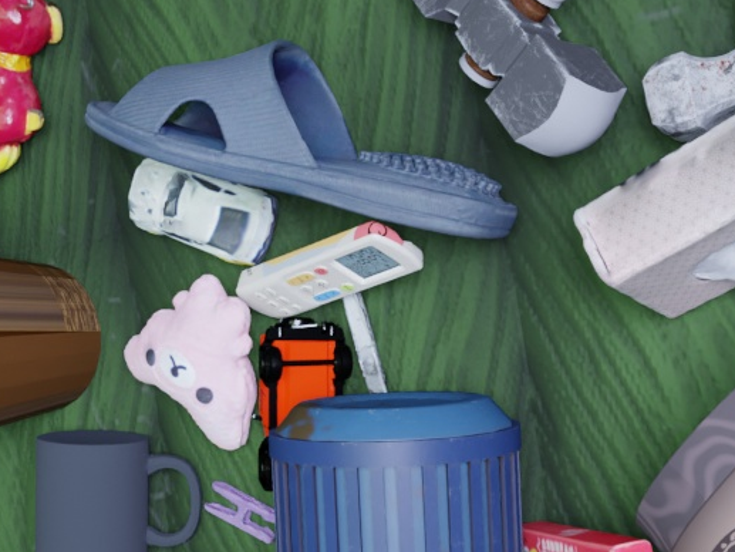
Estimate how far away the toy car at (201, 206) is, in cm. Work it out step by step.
Edges: (128, 193), (273, 233)
True span parallel to the image plane ≈ 9.1 cm
Span in pixels = √((273 - 128)² + (233 - 193)²) = 150 px
Focal length ≈ 1300 px
Depth = focal length × true span / span in pixels = 1300 × 9.1 / 150 = 78.9 cm
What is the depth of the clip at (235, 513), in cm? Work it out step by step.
Edges: (205, 502), (274, 539)
True span parallel to the image plane ≈ 4.8 cm
Span in pixels = √((274 - 205)² + (539 - 502)²) = 78 px
Depth = focal length × true span / span in pixels = 1300 × 4.8 / 78 = 80.0 cm
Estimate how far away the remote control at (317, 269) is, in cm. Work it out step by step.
Edges: (245, 302), (411, 242)
True span parallel to the image plane ≈ 9.8 cm
Span in pixels = √((411 - 245)² + (302 - 242)²) = 177 px
Depth = focal length × true span / span in pixels = 1300 × 9.8 / 177 = 72.0 cm
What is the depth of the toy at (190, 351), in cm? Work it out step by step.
Edges: (130, 339), (246, 443)
True span parallel to the image plane ≈ 9.3 cm
Span in pixels = √((246 - 130)² + (443 - 339)²) = 156 px
Depth = focal length × true span / span in pixels = 1300 × 9.3 / 156 = 77.5 cm
